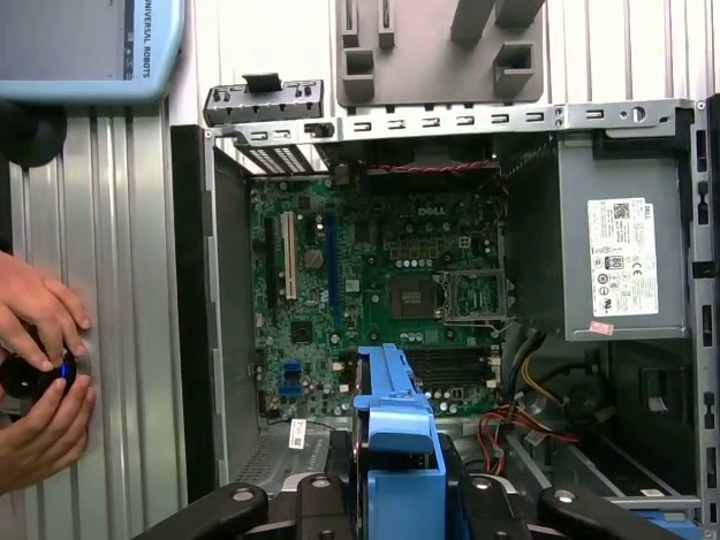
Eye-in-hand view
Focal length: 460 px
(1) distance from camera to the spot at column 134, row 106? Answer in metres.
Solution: I'd say 0.482 metres.
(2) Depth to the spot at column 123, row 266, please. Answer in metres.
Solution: The spot at column 123, row 266 sits about 0.483 metres away.
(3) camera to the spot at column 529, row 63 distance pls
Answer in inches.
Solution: It's roughly 16.5 inches from the lens.
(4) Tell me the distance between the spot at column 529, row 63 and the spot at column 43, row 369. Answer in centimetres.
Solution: 54.4 centimetres
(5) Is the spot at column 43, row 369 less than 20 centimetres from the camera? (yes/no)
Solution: no
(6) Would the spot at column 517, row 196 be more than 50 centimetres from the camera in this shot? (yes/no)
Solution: no
